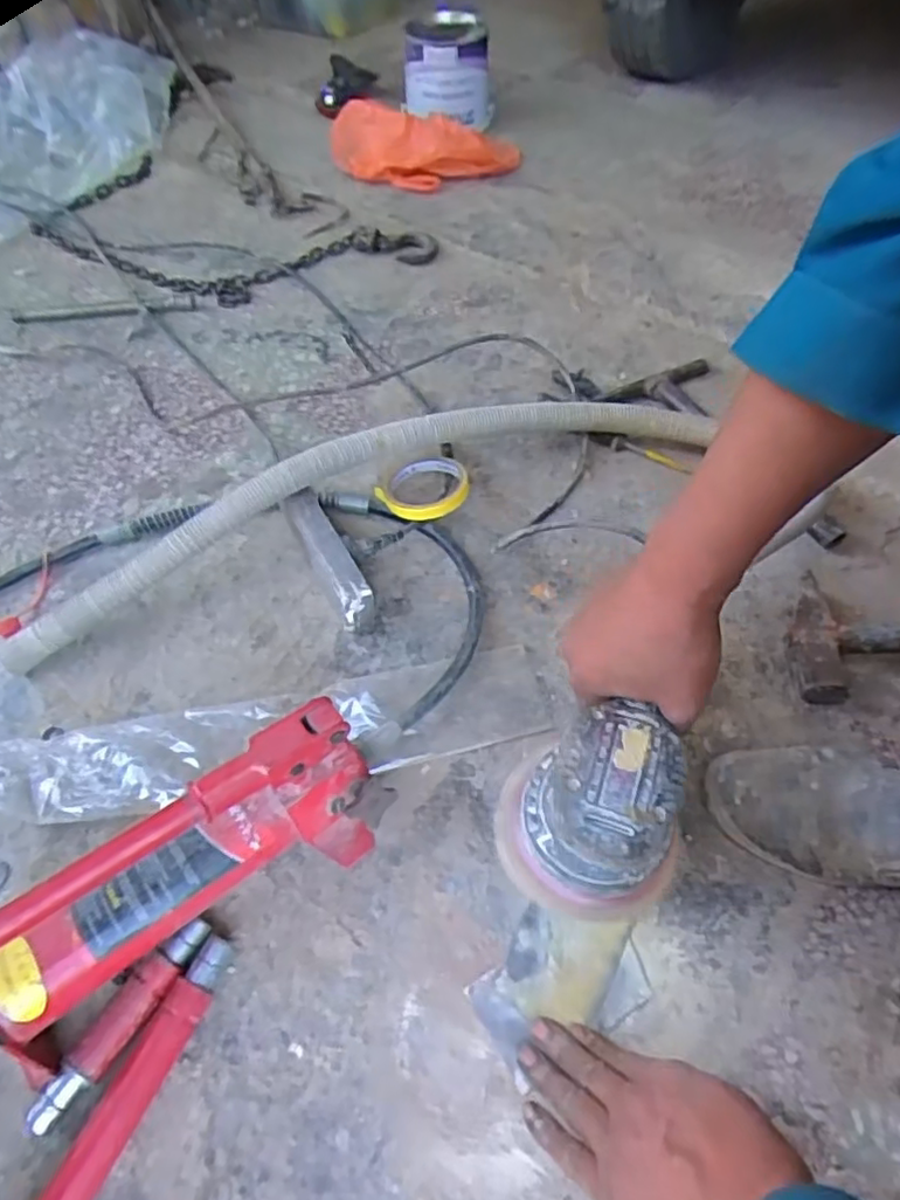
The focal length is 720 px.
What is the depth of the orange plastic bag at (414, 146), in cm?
124.0
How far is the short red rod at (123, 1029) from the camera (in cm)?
50.7
